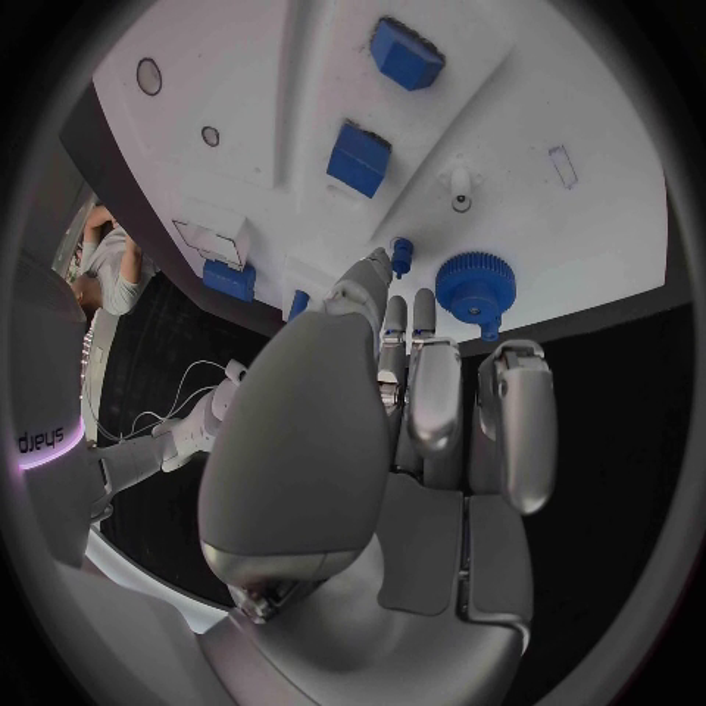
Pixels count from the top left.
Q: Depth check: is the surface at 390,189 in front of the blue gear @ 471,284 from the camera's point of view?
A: yes
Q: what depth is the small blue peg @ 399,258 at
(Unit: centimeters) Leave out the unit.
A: 11.8
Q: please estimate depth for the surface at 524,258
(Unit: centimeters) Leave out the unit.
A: 9.1
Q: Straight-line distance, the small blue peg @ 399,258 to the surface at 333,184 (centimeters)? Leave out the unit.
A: 5.4
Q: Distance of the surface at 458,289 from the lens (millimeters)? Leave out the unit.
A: 123
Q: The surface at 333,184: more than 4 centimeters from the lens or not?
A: yes
